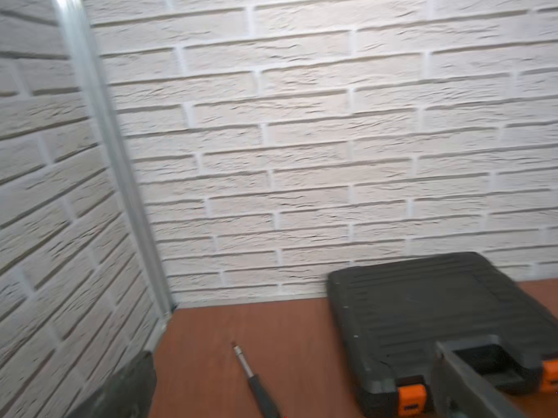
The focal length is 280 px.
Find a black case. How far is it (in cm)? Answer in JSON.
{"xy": [404, 306], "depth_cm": 51.0}
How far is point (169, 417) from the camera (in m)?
0.46
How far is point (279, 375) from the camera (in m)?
0.50
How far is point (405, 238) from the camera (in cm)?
67.2
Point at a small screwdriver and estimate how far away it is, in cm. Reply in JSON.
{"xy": [266, 404], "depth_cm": 44.3}
